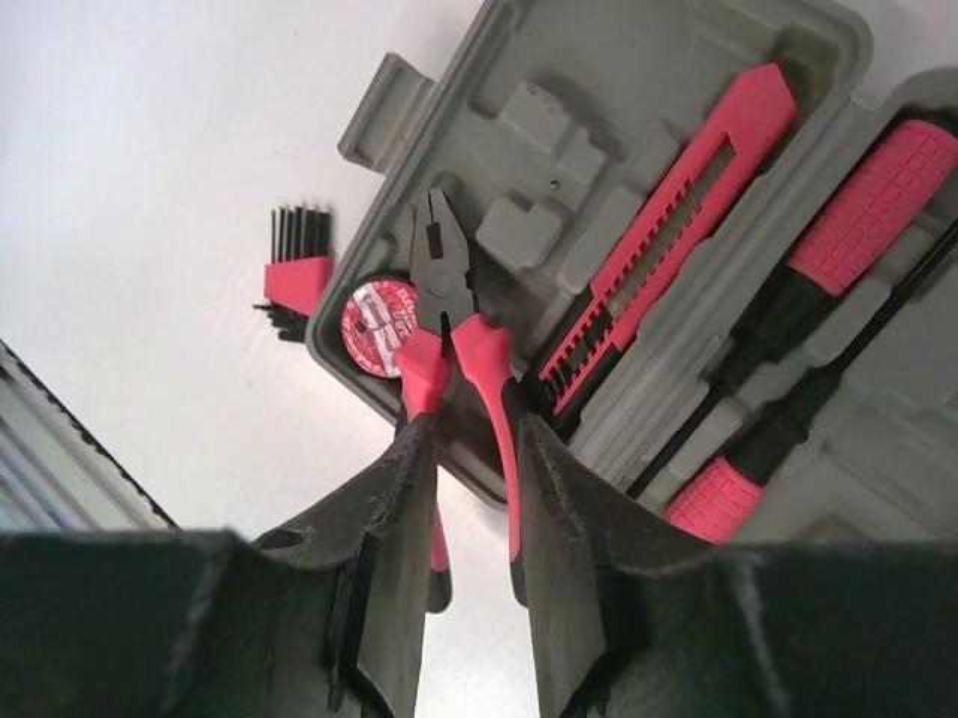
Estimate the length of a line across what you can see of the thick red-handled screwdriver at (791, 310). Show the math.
True size ≈ 2.1 cm
Edge pixels: (763, 286), (813, 330)
Apparent size = √((813 - 763)² + (330 - 286)²) = 67 px
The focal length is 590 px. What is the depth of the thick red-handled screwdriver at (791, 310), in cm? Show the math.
Depth = focal length · true size / apparent size = 590 · 2.1 / 67 = 18.5 cm
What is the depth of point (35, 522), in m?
0.363
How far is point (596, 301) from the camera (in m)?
0.209
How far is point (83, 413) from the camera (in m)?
0.338
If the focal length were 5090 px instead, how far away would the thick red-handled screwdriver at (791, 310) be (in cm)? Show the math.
Depth = focal length · true size / apparent size = 5090 · 2.1 / 67 = 159.5 cm
